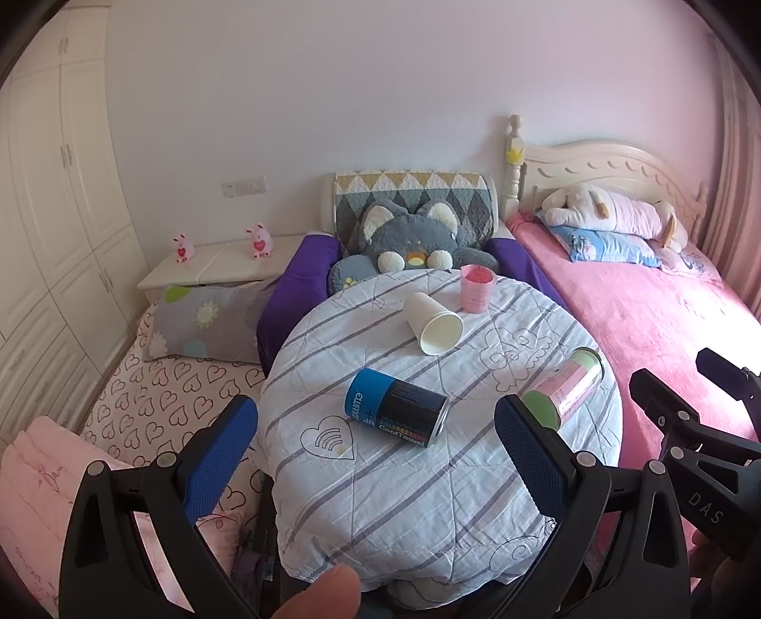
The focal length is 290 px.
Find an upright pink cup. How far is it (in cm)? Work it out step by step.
Position in the image: (475, 288)
Opposite edges: (460, 288), (491, 289)
Size in the image = sqrt((491 - 460)^2 + (289 - 288)^2) = 31 px
Real size ≈ 5.5 cm
Depth = focal length * real size / size in the image = 290 * 5.5 / 31 = 51.5 cm
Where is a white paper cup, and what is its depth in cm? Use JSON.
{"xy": [434, 325], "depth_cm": 43.2}
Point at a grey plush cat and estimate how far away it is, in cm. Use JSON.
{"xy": [411, 237], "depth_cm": 106.2}
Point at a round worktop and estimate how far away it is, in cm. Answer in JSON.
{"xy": [428, 495], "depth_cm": 27.4}
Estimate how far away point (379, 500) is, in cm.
27.4
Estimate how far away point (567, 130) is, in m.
1.01
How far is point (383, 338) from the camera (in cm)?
48.3
